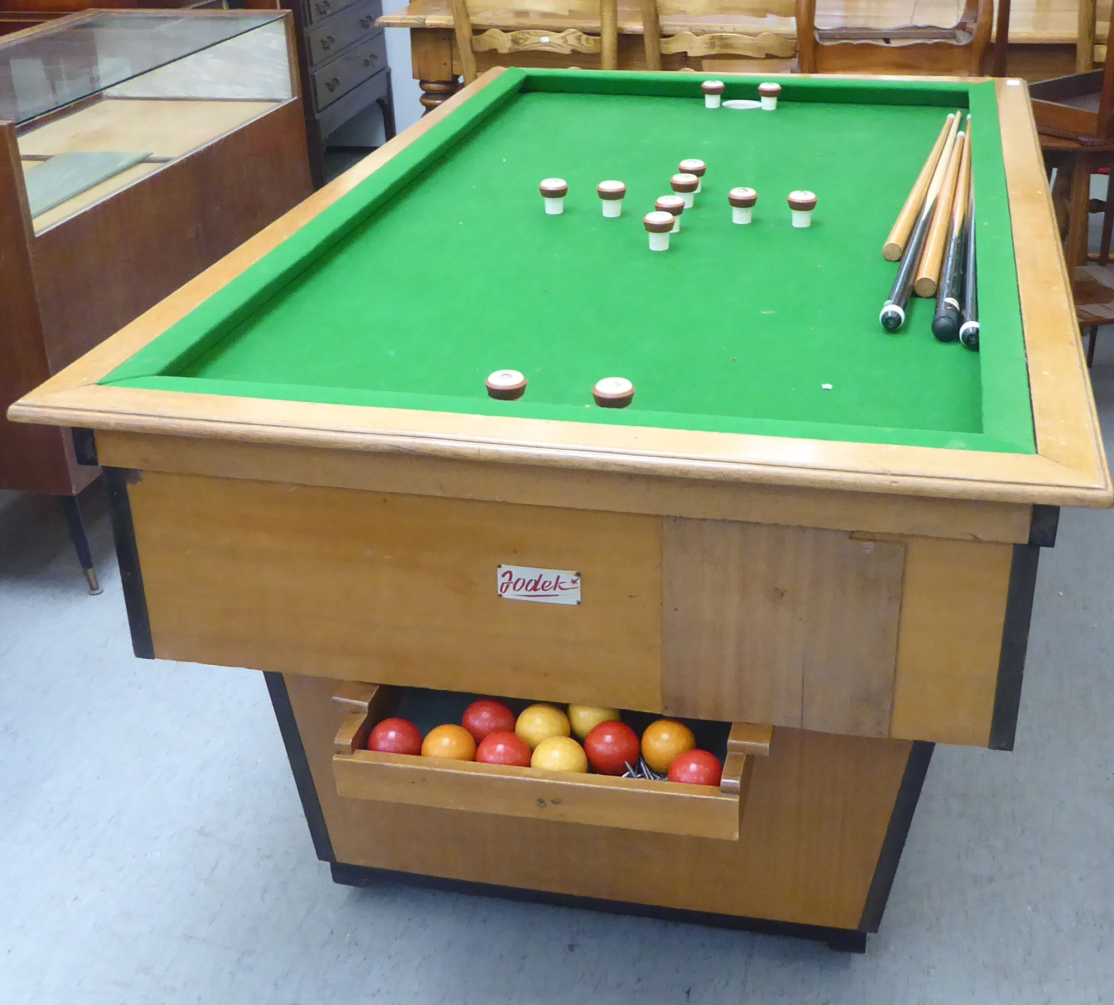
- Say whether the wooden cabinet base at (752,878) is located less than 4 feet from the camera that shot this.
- No
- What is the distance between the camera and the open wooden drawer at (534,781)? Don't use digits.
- Six feet
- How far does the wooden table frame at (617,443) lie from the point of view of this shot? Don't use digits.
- Six feet
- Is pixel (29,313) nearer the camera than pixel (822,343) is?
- No
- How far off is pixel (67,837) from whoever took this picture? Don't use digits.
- Eight feet
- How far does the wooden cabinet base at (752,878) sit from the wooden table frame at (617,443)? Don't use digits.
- Two feet
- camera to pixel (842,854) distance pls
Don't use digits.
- Seven feet
